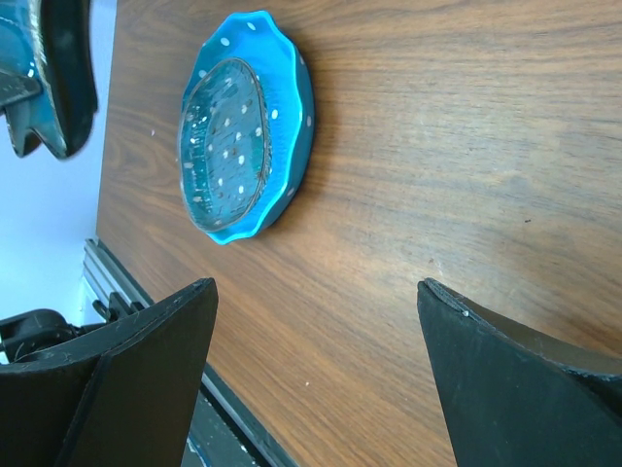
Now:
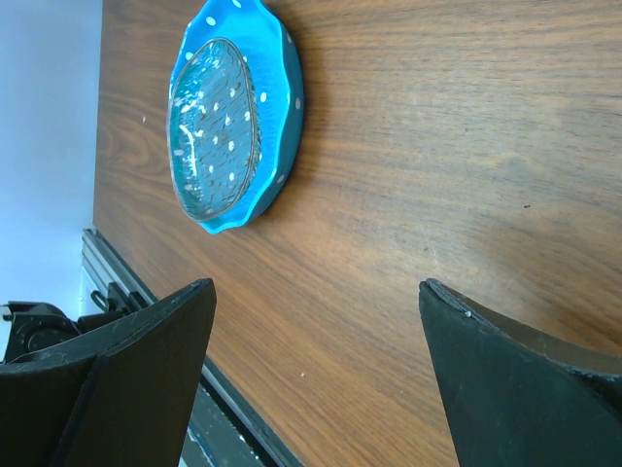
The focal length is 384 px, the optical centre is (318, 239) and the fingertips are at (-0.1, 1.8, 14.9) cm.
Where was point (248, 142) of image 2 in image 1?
[259, 156]
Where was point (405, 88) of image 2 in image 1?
[412, 108]
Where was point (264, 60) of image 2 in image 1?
[277, 80]
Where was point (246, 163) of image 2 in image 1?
[256, 177]
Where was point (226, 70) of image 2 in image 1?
[239, 88]
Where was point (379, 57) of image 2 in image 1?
[388, 80]
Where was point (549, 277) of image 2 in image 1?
[549, 288]
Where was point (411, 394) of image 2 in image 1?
[415, 401]
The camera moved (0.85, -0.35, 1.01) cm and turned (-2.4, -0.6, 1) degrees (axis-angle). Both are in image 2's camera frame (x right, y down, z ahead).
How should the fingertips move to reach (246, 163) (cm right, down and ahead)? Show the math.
Match in image 1: (256, 177)
Lens distortion: small
With the camera's turn undone = (256, 177) rotated by (2.4, 0.6, -1) degrees = (258, 162)
Shift in x = 258 - 246 = 12 px
Pixels from centre = 258 - 318 = -60 px
Depth = (focal length * move right - pixels from centre * move ahead) / shift = (384 * 0.85 - (-60) * 1.01) / 12 = (326.4 - (-60.6)) / 12 = 387 / 12 = 32.2 cm
Right of the camera = (x - centre x) * depth / focal length = (246 - 318) * 32.2 / 384 = -6.0 cm
Down from the camera = (y - centre y) * depth / focal length = (163 - 239) * 32.2 / 384 = -6.4 cm
From the fingertips = (right, down, depth) - fingertips = (-6.0, -6.4, 32.2) - (-0.1, 1.8, 14.9) = (-5.9, -8.2, 17.3) cm
Between the fingers? no
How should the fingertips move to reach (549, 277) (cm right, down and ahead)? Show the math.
Match in image 1: (549, 288)
Lens distortion: small
With the camera's turn undone = (549, 288) rotated by (2.4, 0.6, -1) degrees = (554, 268)
Shift in y = 268 - 277 = -9 px, too small to triangulate
Depth by eye: about 16.8 cm
Right of the camera = (x - centre x) * depth / focal length = (549 - 318) * 16.8 / 384 = 10.1 cm
Down from the camera = (y - centre y) * depth / focal length = (277 - 239) * 16.8 / 384 = 1.7 cm
From the fingertips = (right, down, depth) - fingertips = (10.1, 1.7, 16.8) - (-0.1, 1.8, 14.9) = (10.2, -0.1, 1.9) cm
Between the fingers? no
